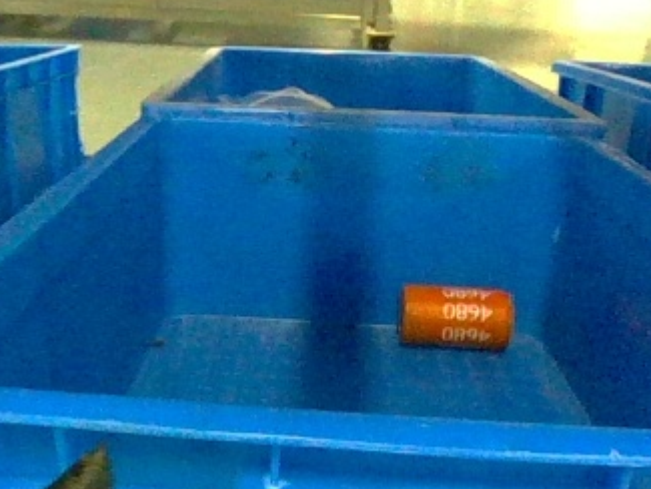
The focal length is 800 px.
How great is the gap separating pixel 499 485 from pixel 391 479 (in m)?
0.026

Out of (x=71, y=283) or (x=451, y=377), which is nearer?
(x=71, y=283)

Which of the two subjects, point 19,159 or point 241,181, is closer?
point 241,181

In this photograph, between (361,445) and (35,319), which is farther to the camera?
(35,319)

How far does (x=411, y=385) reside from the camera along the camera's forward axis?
54.8cm

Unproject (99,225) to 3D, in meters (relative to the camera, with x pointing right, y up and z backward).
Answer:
(-0.120, 0.010, -0.419)

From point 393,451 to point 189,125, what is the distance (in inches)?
17.43

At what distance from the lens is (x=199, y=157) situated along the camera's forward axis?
59.3cm

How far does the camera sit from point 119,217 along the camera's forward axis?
46.9cm

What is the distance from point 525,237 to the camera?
60.2cm

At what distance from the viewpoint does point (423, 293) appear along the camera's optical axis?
1.929 ft

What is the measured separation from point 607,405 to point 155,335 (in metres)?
0.312

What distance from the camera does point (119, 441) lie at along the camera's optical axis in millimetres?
190

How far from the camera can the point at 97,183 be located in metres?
0.413

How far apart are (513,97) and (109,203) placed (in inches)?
21.40

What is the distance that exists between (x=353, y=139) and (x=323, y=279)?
0.359 feet

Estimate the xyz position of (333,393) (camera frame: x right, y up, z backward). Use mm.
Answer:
(5, -101, -537)

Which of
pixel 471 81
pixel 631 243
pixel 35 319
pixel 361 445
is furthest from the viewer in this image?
pixel 471 81

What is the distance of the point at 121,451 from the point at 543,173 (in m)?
0.459

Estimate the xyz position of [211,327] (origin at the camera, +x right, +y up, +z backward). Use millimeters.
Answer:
(-88, -64, -609)

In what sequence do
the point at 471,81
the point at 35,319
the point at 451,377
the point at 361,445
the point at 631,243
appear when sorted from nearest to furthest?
the point at 361,445 < the point at 35,319 < the point at 631,243 < the point at 451,377 < the point at 471,81

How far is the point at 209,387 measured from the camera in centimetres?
53.5

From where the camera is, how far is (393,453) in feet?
0.626
